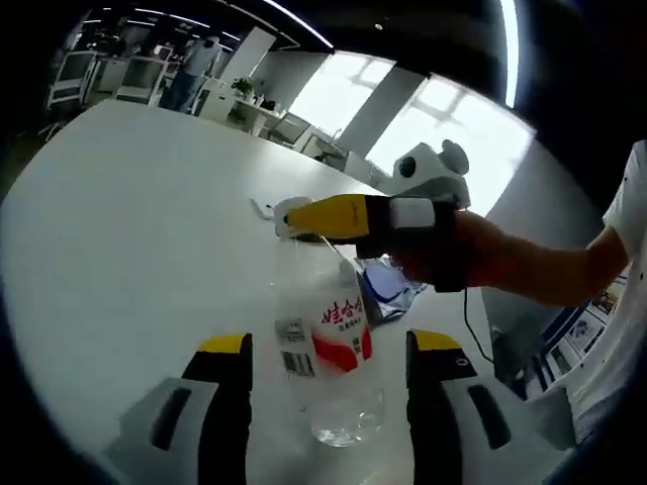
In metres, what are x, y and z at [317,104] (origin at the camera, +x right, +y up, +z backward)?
(-0.217, 2.538, -3.373)

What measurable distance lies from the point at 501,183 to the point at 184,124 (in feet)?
9.04

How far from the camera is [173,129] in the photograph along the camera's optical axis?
36.4cm

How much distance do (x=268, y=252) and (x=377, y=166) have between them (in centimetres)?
275.6

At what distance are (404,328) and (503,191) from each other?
2.42 meters

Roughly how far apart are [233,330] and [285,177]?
0.46 m

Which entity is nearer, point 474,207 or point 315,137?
point 474,207

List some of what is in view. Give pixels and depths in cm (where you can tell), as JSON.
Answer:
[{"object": "bottle", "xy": [328, 349]}, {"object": "table", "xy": [121, 222]}, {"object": "blue-and-white packet", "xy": [388, 288], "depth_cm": 36.0}]

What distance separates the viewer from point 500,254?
6.05 inches

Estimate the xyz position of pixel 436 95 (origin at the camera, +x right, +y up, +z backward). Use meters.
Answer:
(1.488, 2.032, -2.179)

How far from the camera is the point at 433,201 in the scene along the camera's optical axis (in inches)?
5.99

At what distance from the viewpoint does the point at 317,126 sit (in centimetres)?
336.2

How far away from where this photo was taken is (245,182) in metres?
0.37

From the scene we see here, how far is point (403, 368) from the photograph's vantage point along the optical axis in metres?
0.22

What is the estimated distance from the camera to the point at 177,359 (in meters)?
0.10

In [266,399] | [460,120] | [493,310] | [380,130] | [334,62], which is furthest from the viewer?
[334,62]

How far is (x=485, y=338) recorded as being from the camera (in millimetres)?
507

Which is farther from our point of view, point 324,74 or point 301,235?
point 324,74
